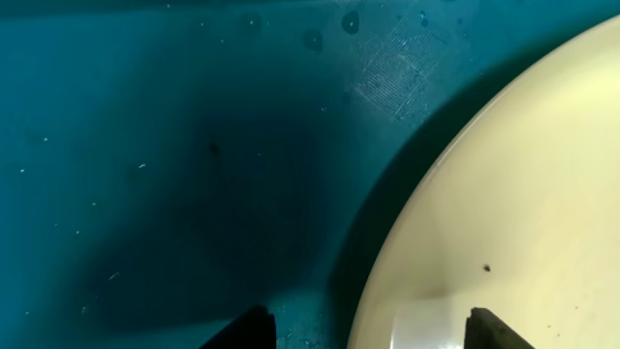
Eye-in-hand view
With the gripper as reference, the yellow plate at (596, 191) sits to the right.
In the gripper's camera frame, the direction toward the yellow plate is up.
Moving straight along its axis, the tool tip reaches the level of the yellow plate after 1 inch.
